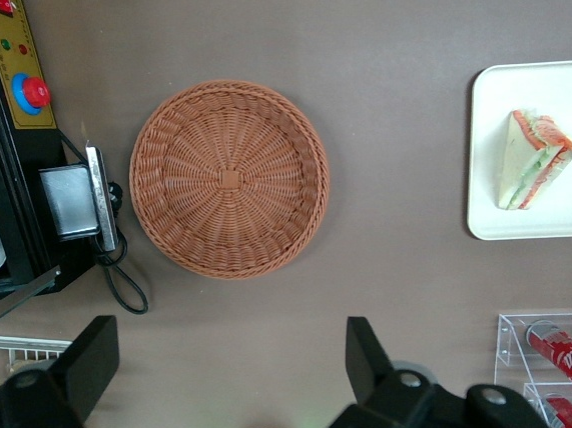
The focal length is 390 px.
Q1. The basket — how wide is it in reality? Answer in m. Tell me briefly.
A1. 0.289 m, roughly.

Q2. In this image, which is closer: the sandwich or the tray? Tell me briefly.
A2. The sandwich, by the look of it.

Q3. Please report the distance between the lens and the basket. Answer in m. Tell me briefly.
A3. I'd say 0.603 m.

